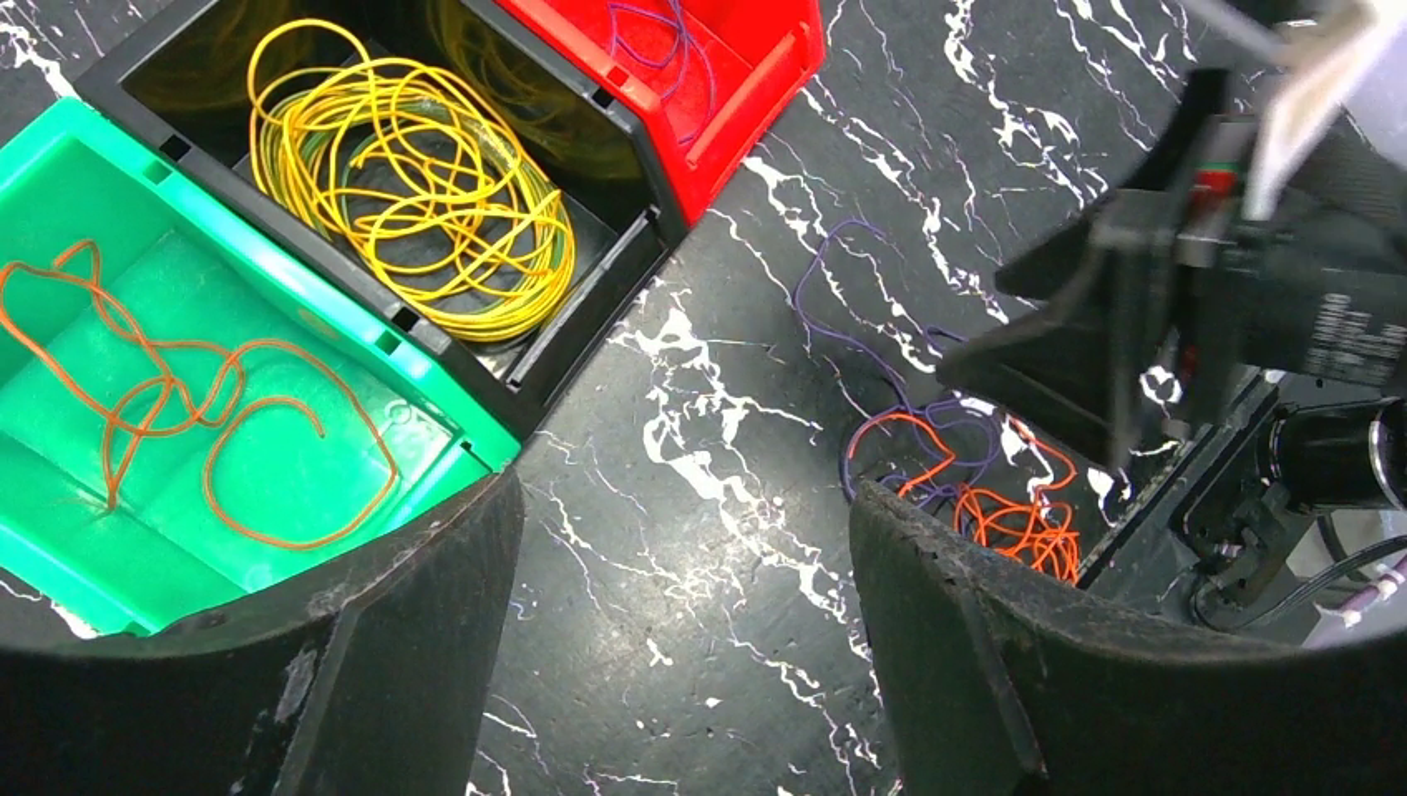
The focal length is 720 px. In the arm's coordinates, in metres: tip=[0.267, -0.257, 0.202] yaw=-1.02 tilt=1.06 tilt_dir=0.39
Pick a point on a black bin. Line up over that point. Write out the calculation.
Black bin: at (163, 87)
Spot straight below the gripper: (568, 505)
Gap right in the image ~ -0.149 m
Gap up in the image ~ 0.137 m
Image right, in the arm's axes = (cos(yaw), sin(yaw)) = (cos(-1.02), sin(-1.02)) = (0.523, -0.852)
Image up, in the arm's axes = (-sin(yaw), cos(yaw)) = (0.852, 0.523)
Move = gap right * image right + gap up * image up = -0.149 * (0.523, -0.852) + 0.137 * (0.852, 0.523) = (0.039, 0.199) m
Target = tip + move = (0.267, -0.257) + (0.039, 0.199) = (0.306, -0.058) m
Length of the move = sqrt(0.039**2 + 0.199**2) = 0.203 m
Lined up before the move (within 0.02 m)? 0.203 >= 0.02, so no
